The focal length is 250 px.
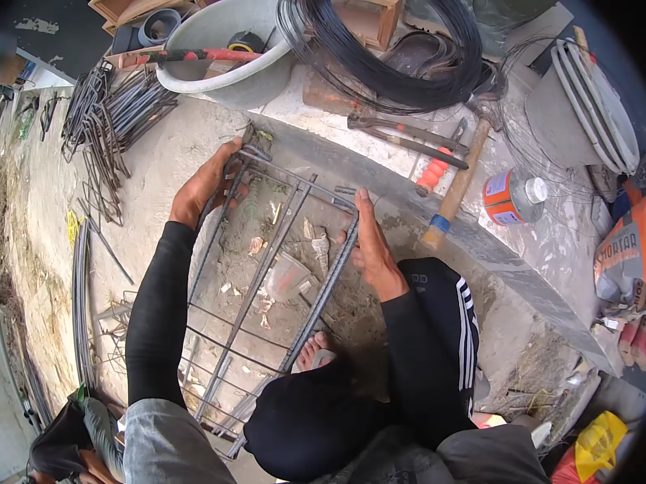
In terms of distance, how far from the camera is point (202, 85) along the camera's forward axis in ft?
0.869

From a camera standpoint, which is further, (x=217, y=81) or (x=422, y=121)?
(x=422, y=121)

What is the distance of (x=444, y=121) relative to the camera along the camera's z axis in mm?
404

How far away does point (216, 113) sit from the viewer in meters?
0.434

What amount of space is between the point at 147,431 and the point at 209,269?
18.42 inches

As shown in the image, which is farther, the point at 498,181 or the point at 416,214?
the point at 416,214

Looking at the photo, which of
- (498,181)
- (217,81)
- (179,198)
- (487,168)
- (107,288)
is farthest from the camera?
(107,288)

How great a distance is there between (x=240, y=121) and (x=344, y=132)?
0.211 m

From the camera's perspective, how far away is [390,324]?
14.11 inches

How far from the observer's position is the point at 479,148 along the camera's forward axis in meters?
0.380

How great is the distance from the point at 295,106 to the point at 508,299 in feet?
2.454

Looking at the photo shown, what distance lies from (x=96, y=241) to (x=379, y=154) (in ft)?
3.009

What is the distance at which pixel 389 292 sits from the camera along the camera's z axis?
36.0 cm

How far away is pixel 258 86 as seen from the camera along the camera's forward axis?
0.345 m

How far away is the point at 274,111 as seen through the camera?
42.1 centimetres

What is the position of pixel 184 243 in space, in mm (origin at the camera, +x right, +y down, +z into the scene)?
(-199, 0, 318)

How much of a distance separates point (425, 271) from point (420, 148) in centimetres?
20.8

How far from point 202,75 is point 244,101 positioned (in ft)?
0.364

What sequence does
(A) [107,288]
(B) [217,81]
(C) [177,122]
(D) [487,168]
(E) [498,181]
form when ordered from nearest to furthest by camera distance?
(B) [217,81] < (E) [498,181] < (D) [487,168] < (C) [177,122] < (A) [107,288]

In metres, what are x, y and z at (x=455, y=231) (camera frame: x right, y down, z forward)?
(0.302, -0.027, 0.505)

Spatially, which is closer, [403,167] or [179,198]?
[179,198]

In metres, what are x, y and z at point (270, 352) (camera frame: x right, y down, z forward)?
(-0.140, 0.305, 0.629)

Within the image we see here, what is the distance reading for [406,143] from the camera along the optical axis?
0.376 m
